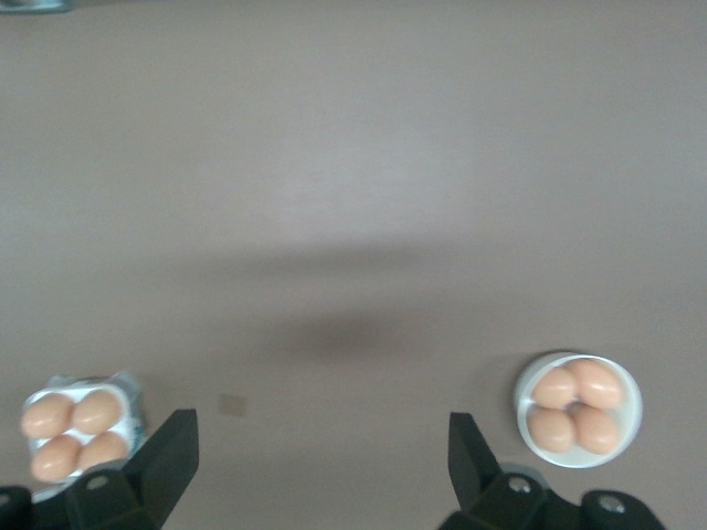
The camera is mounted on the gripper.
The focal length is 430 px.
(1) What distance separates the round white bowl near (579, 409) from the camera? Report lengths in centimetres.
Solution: Roughly 44.6 centimetres.
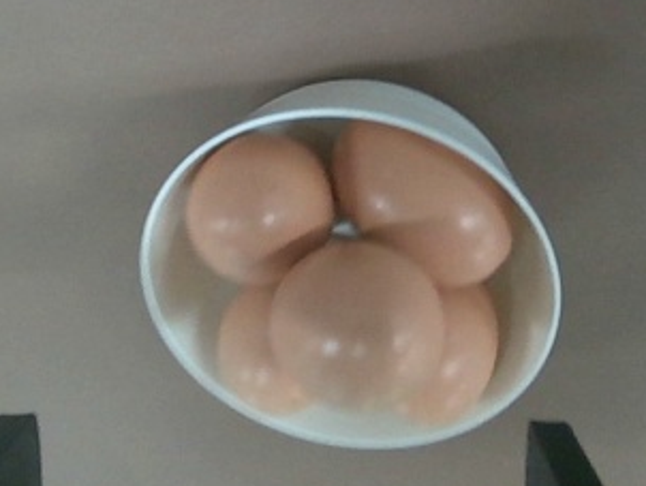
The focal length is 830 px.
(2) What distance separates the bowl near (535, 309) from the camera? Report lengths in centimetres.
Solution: Roughly 24.3 centimetres.
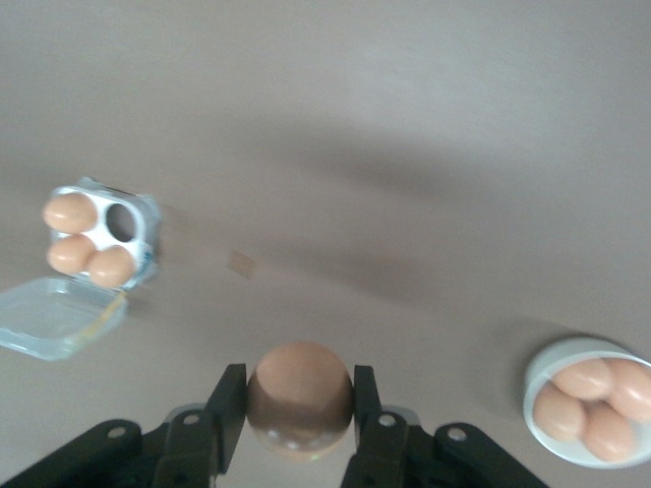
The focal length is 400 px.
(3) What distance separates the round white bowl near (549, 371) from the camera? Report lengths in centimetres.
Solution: Roughly 34.7 centimetres.
